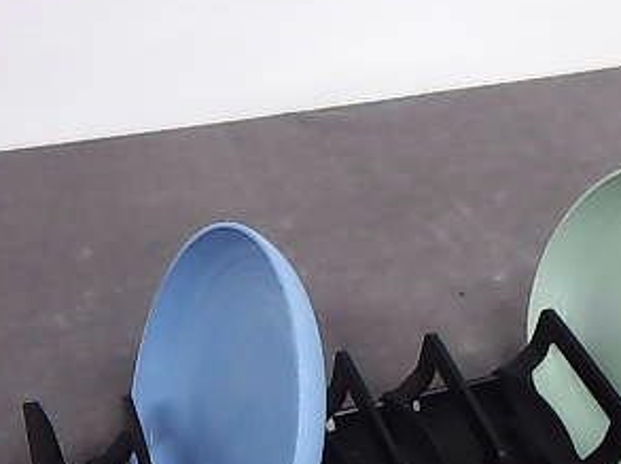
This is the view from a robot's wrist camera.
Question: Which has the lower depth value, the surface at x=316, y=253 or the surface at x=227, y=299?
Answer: The surface at x=227, y=299, I think.

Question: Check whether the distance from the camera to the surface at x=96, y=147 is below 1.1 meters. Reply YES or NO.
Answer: YES.

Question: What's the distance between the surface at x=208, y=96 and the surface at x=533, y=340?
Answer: The distance is about 0.404 meters.

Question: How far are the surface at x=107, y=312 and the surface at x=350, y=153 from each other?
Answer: I get 0.287 meters.

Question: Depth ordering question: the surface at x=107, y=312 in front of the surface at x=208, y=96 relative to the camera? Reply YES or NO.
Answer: YES.

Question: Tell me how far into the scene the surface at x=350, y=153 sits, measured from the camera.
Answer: Depth: 0.881 meters.

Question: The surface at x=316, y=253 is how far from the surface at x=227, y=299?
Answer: ~0.242 meters

